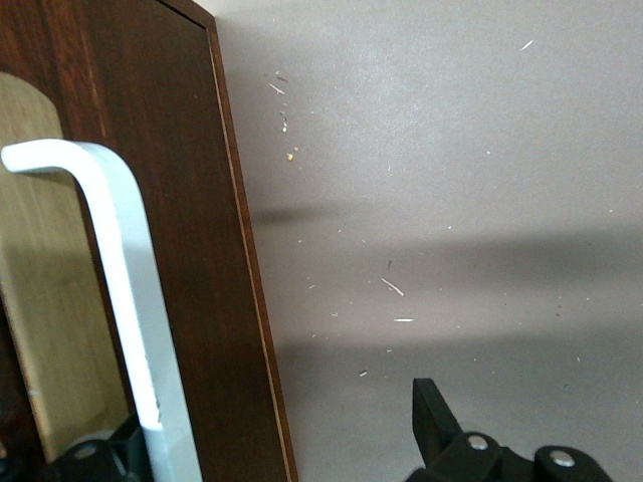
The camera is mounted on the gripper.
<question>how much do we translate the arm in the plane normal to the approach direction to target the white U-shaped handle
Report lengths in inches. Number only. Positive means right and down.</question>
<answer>(-2.0, -3.3)</answer>
